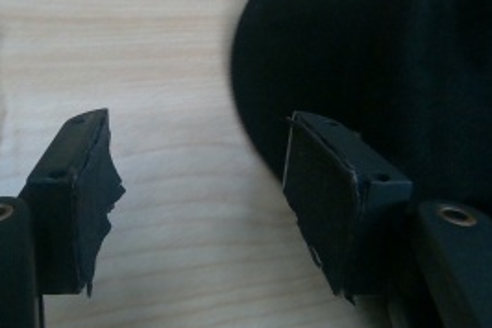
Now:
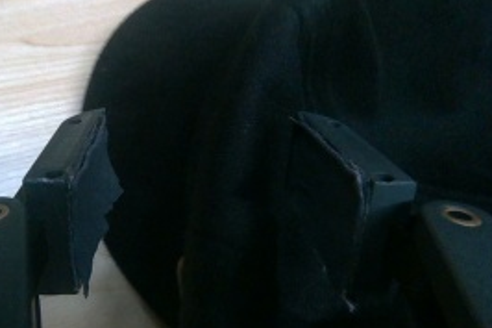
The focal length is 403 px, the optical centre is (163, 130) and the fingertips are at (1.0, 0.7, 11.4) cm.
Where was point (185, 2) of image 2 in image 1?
out of view
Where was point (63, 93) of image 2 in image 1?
[213, 27]
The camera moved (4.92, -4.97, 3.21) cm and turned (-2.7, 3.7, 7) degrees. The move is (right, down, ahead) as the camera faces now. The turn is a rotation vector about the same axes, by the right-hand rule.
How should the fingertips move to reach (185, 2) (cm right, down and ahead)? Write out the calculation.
Same point in image 1: out of view, so can't triangulate
Estimated depth ≈ 19.4 cm
Right of the camera = (x − centre x) × depth ÷ focal length = (185 − 163) × 19.4 ÷ 403 = 1.1 cm
Down from the camera = (y − centre y) × depth ÷ focal length = (2 − 130) × 19.4 ÷ 403 = -6.2 cm
From the fingertips = (right, down, depth) − fingertips = (1.1, -6.2, 19.4) − (1.0, 0.7, 11.4) = (0.1, -6.9, 8.0) cm
Between the fingers? no
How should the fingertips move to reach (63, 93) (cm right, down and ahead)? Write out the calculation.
Same point in image 1: (213, 27)
Lens distortion: small
Without the rotation = (213, 27) rotated by (2.7, -3.7, -7) degrees = (173, 3)
Shift in x = 173 − 63 = 110 px
Pixels from centre = 173 − 163 = 10 px
Depth = (focal length × move right − pixels from centre × move ahead) ÷ shift = (403 × 4.92 − 10 × 3.21) ÷ 110 = (1982.76 − 32.1) ÷ 110 = 1950.66 ÷ 110 = 17.7 cm
Right of the camera = (x − centre x) × depth ÷ focal length = (63 − 163) × 17.7 ÷ 403 = -4.4 cm
Down from the camera = (y − centre y) × depth ÷ focal length = (93 − 130) × 17.7 ÷ 403 = -1.6 cm
From the fingertips = (right, down, depth) − fingertips = (-4.4, -1.6, 17.7) − (1.0, 0.7, 11.4) = (-5.4, -2.3, 6.3) cm
Between the fingers? no
